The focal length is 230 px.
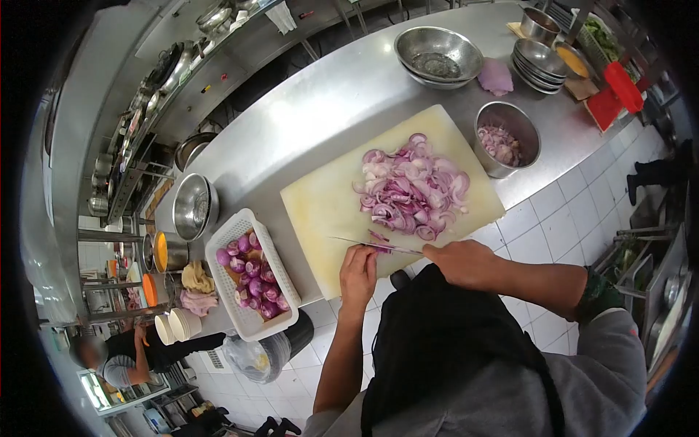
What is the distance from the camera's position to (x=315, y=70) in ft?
2.052

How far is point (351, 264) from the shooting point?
1.407ft

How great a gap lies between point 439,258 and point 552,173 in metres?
0.429

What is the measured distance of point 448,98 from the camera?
52.7 cm

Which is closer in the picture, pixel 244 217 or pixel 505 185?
pixel 505 185

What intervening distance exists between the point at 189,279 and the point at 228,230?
13.61 inches

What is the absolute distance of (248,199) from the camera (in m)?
0.647

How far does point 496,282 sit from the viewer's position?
0.273m

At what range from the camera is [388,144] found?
502 millimetres

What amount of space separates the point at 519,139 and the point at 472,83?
210 millimetres

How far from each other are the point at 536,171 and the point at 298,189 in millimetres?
626

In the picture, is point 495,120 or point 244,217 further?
point 244,217

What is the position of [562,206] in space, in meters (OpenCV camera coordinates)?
(1.540, -0.112, 1.221)

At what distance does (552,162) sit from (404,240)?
18.50 inches

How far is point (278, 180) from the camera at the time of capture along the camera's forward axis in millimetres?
615

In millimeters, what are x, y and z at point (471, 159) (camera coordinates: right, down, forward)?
(238, -137, 444)

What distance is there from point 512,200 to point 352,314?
44.3cm

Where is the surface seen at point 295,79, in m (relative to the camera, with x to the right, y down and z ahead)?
(-0.237, -0.489, 0.640)

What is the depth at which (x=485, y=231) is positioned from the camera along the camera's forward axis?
127.4 centimetres

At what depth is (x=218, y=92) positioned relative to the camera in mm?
1379
